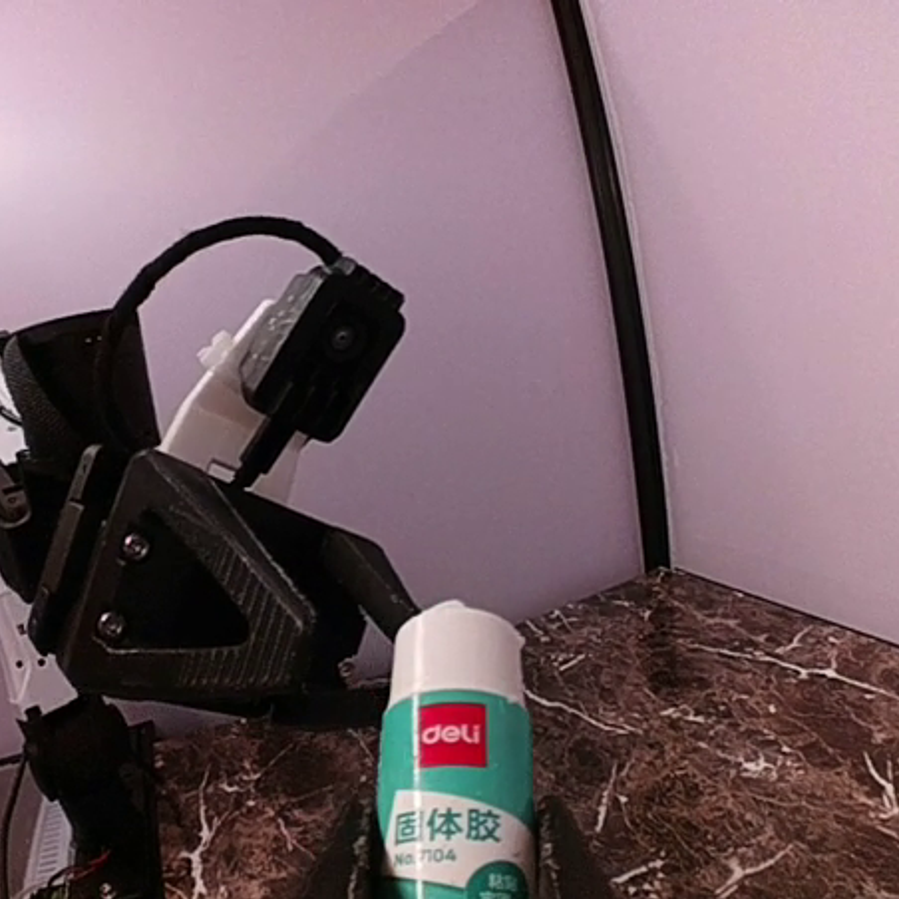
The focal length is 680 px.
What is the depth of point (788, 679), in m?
0.59
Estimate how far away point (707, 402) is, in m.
0.83
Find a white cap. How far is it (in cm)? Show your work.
Position in the image: (454, 647)
Opposite edges: (394, 653), (519, 651)
Size in the image = sqrt((519 - 394)**2 + (653 - 651)**2) = 125 px
Physical size ~ 2.0 cm
Distance = focal length * physical size / size in the image = 680 * 2.0 / 125 = 10.9 cm
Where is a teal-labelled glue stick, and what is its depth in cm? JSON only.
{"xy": [454, 786], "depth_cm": 8.3}
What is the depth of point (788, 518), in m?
0.74
